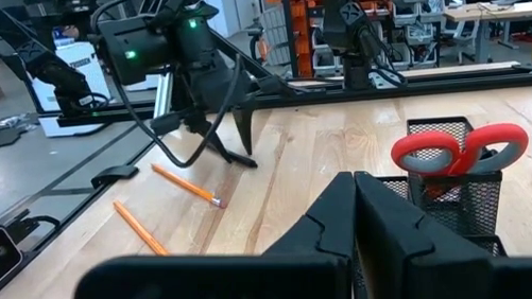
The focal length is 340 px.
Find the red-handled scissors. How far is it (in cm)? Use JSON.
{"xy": [457, 161], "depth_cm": 21.0}
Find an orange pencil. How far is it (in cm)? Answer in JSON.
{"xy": [171, 177], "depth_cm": 47.1}
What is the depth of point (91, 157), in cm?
239.2
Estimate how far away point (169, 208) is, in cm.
40.9
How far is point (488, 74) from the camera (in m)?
0.695
